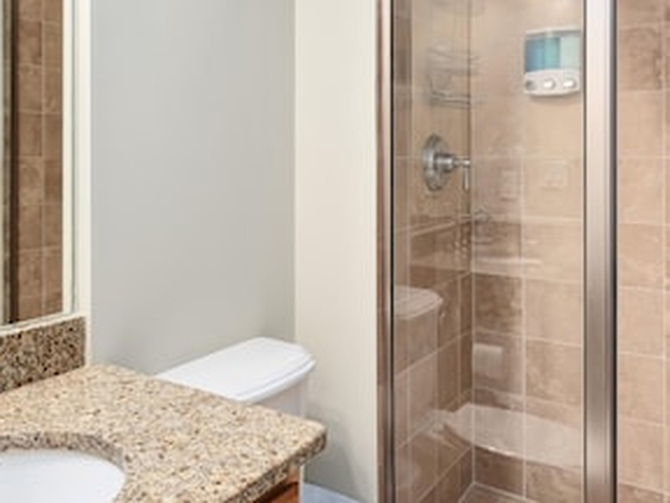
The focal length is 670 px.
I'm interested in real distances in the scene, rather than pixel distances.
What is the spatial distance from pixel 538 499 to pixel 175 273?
4.18 feet

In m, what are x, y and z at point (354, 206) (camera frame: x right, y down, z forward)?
(0.04, -0.13, 1.89)

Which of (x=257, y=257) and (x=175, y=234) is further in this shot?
(x=257, y=257)

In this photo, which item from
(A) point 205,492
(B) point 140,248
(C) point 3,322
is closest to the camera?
(A) point 205,492

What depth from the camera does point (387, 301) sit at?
1941mm

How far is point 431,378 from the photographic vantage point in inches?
84.9

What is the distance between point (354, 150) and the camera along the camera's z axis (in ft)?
6.14

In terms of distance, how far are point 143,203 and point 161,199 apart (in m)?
0.06

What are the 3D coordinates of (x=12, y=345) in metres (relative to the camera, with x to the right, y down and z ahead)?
(-0.58, 0.17, 1.15)

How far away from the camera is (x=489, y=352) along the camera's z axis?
2318 millimetres

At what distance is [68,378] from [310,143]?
987 mm

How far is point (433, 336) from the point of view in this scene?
7.10ft

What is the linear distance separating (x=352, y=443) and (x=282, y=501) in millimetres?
1008

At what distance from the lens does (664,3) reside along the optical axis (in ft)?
7.16

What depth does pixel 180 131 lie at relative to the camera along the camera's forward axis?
149cm

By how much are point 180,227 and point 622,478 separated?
68.5 inches

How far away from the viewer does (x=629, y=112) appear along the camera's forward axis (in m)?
2.29

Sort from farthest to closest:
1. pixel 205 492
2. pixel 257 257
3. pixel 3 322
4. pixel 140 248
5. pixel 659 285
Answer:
1. pixel 659 285
2. pixel 257 257
3. pixel 140 248
4. pixel 3 322
5. pixel 205 492

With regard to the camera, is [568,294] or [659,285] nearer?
[568,294]

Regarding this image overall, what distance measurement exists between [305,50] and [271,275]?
0.66m

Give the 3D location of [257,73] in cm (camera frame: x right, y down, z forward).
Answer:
(-21, -48, 174)

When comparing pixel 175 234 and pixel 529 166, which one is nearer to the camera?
pixel 175 234

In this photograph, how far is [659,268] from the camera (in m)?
2.34
